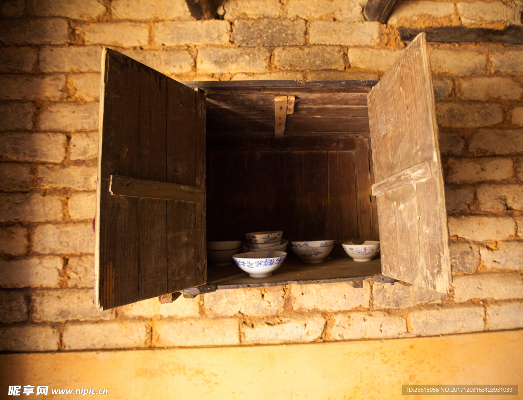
less depth (the wooden shutter panel at (410, 173) vs the wooden shelf) = wooden shutter panel
the weathered brick at (196, 332) to the blue and white porcelain bowl at (260, 262) straight line (inches) = 17
the horizontal wooden brace at (153, 190) vs the weathered brick at (196, 332) closest = horizontal wooden brace
